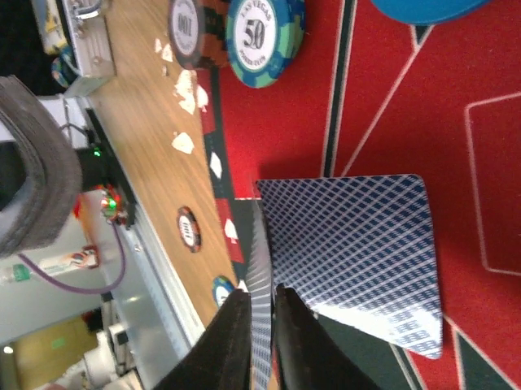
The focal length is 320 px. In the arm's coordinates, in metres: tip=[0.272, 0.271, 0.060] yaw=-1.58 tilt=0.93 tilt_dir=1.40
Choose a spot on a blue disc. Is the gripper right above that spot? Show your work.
Blue disc: pixel (420, 16)
Going straight down, the gripper lands at: (354, 259)
Gap right in the picture ≈ 0.014 m
Gap up in the picture ≈ 0.080 m
Picture right, in the arm's axes = (cos(yaw), sin(yaw)) = (cos(-1.58), sin(-1.58)) = (-0.009, -1.000)
Picture up, in the arm's axes = (-sin(yaw), cos(yaw)) = (1.000, -0.009)
Move = gap right × picture right + gap up × picture up = 0.014 × (-0.009, -1.000) + 0.080 × (1.000, -0.009) = (0.080, -0.015) m
Goal = tip + move = (0.272, 0.271) + (0.080, -0.015) = (0.352, 0.256) m
Length of the move = √(0.080² + (-0.015)²) = 0.081 m
Lined up (within 0.02 m)? 0.081 ≥ 0.02, so no
